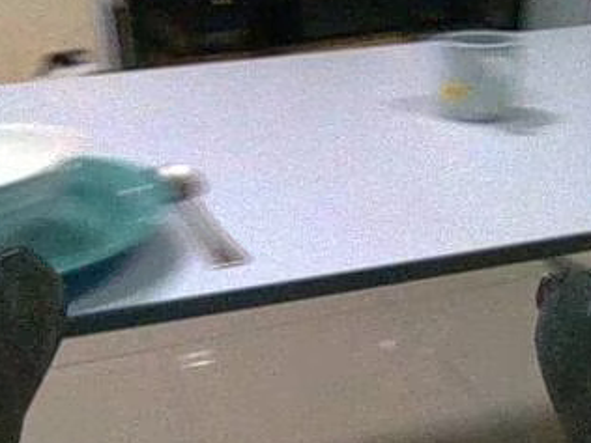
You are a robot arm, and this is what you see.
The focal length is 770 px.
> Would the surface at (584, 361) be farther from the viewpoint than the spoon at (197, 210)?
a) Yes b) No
b
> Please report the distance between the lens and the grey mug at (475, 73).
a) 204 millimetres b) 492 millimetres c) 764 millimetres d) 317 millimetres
c
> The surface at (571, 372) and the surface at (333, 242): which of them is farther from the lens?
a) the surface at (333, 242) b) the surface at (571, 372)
a
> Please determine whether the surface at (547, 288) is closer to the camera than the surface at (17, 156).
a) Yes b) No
a
